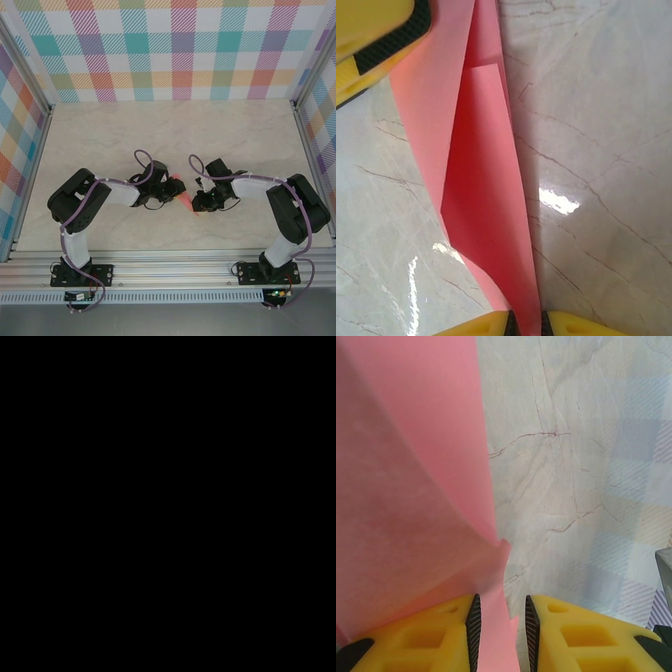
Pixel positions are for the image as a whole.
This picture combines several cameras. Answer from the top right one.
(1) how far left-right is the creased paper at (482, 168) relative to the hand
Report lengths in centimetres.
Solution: Should be 1.3cm to the left.
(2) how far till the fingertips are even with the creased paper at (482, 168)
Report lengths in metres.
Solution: The creased paper at (482, 168): 0.014m.
